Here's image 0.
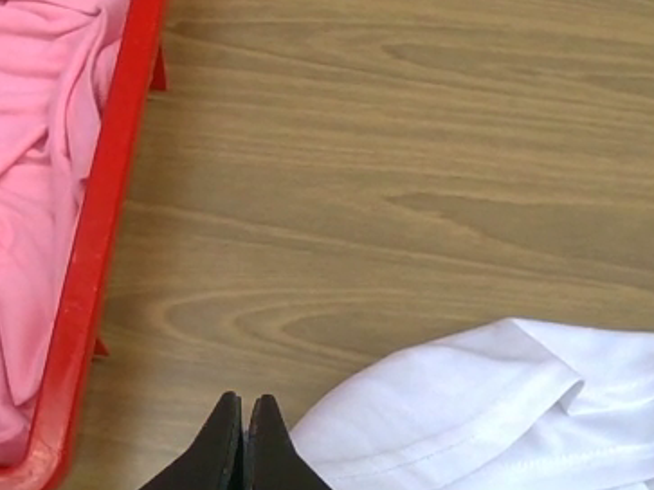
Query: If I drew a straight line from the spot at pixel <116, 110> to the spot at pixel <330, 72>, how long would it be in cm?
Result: 15.0
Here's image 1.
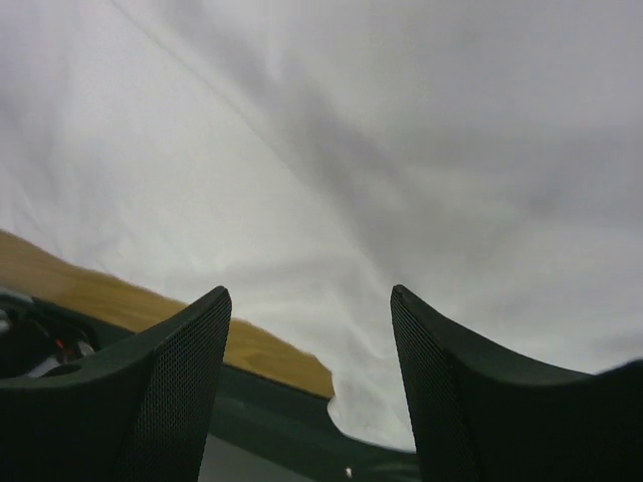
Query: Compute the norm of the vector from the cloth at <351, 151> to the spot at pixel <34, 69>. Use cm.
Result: 25.4
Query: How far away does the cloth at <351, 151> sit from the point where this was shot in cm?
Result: 20.8
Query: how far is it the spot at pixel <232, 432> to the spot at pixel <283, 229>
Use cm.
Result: 27.2
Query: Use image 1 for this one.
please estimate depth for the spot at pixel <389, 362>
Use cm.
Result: 26.6
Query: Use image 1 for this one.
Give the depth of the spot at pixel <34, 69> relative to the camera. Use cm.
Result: 28.8
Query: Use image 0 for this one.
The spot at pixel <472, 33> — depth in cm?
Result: 42.4
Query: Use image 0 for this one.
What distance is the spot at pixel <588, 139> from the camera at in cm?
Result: 40.3
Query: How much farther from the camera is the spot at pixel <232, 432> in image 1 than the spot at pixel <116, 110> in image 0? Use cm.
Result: 12.7
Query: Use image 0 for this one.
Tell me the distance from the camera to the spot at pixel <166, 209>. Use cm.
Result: 35.6
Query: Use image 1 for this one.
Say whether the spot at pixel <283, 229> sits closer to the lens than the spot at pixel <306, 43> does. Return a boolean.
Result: false
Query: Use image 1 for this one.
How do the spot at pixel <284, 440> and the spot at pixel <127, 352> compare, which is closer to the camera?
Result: spot at pixel <127, 352>
